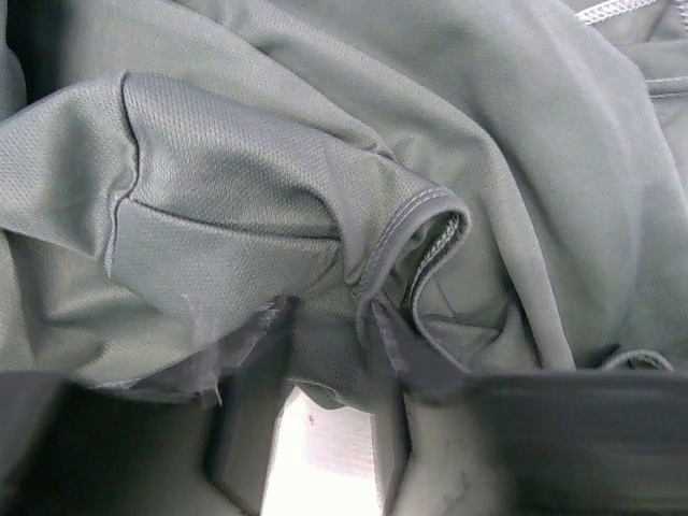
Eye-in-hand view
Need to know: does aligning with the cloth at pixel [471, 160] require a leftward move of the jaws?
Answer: No.
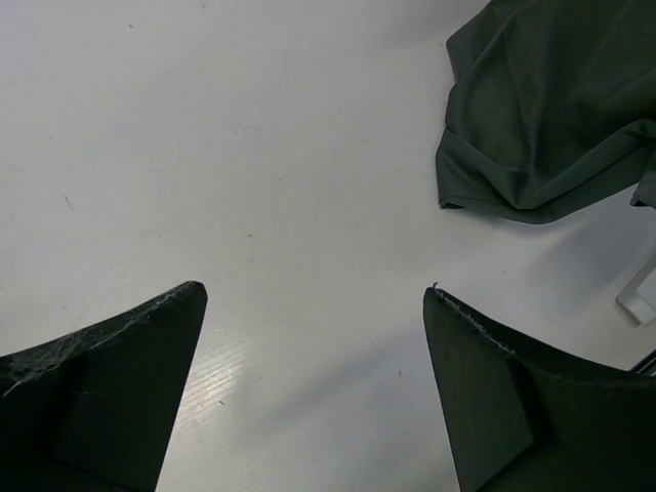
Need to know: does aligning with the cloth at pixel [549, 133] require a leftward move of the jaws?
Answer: No.
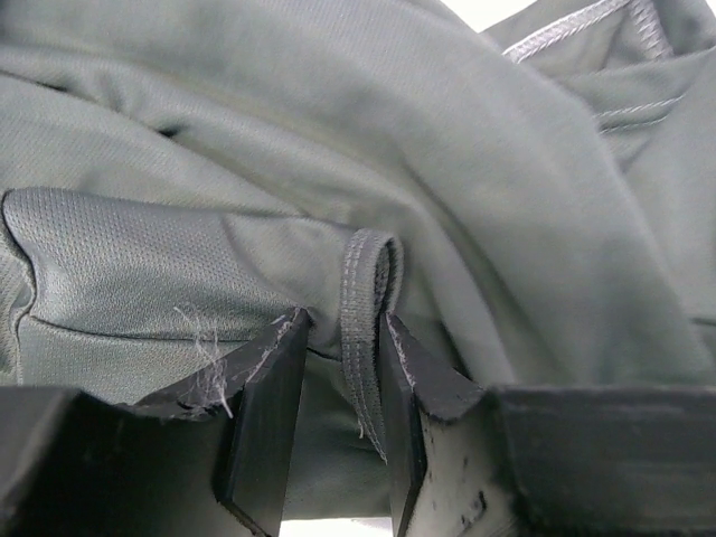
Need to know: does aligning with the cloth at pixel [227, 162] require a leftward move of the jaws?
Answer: Yes.
